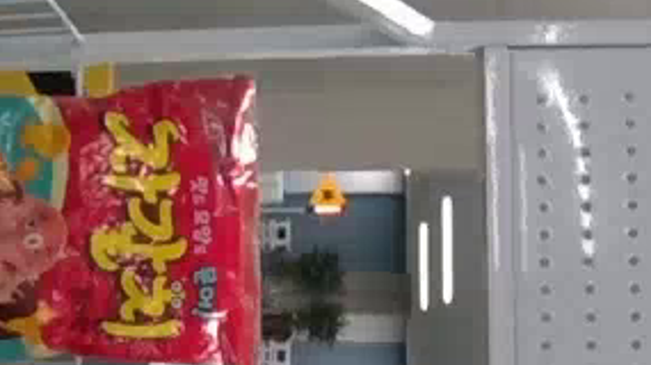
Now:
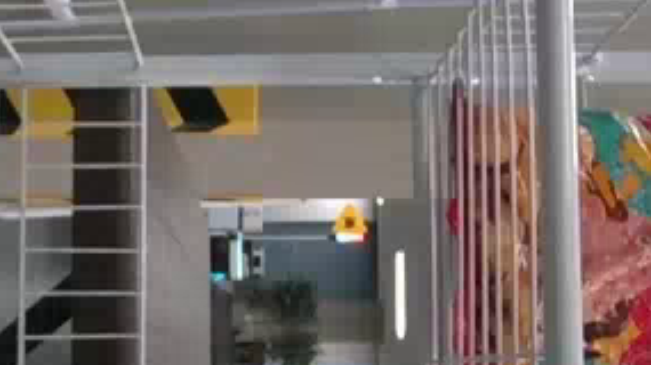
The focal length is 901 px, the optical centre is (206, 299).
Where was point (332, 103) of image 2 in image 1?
[361, 73]
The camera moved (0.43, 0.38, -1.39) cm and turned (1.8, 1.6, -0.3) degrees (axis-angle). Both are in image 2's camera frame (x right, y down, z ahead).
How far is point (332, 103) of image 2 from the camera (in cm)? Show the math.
Match in image 1: (361, 73)
Lens distortion: small
Corrected for the turn = (361, 73) rotated by (-1.8, -1.6, 0.3) degrees = (335, 105)
Parallax in x = 335 − 332 = 3 px, too small to triangulate
Depth ≈ 157.6 cm
